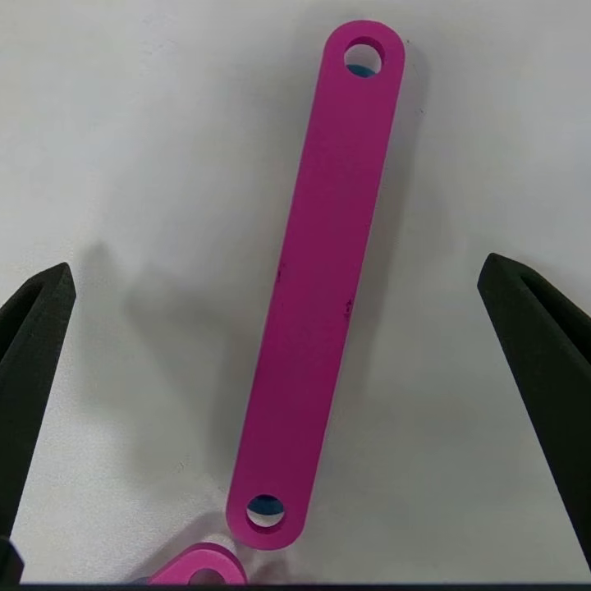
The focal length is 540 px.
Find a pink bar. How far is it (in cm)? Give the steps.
Position in the image: (317, 288)
Edge pixels: (276, 277), (355, 294)
Span in the image = √((355 − 276)² + (294 − 277)²) = 81 px
Physical span ≈ 1.9 cm
Distance = focal length × physical span ÷ span in the image = 540 × 1.9 ÷ 81 = 12.7 cm
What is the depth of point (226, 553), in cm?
13.2
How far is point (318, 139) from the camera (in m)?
0.126
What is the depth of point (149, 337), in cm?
14.3
